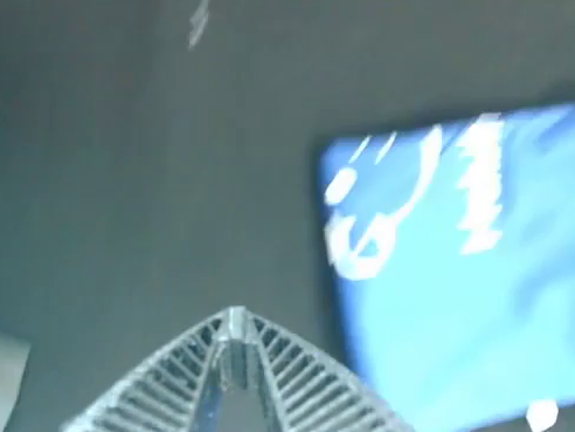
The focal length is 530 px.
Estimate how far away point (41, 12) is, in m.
0.381
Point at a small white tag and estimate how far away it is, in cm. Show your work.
Location: (541, 416)
Edge pixels: (528, 421), (558, 409)
Span in pixels = sqrt((558 - 528)^2 + (421 - 409)^2) = 32 px
True span: about 1.7 cm
Distance = focal length * true span / span in pixels = 530 * 1.7 / 32 = 28.2 cm
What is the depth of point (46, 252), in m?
0.349
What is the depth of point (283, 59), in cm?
35.0
